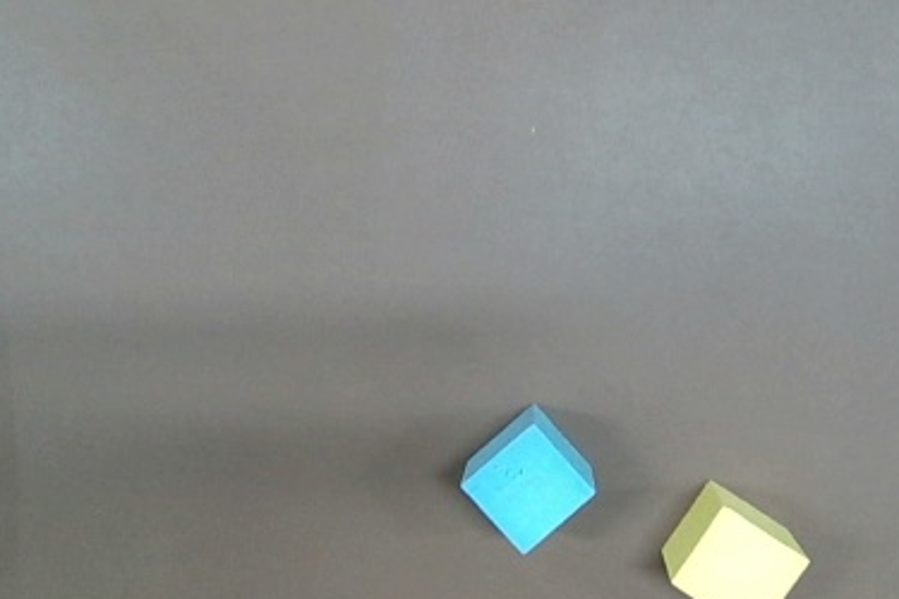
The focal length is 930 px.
Would pushing the yellow cube near column 729, row 554 to the right, as seen from the camera, move it toward the light blue block near column 526, row 478?
Answer:
No
If the light blue block near column 526, row 478 is nudged a bit to the right in the camera view, does the horizontal gap between it and the yellow cube near column 729, row 554 shrink?
Answer:
Yes
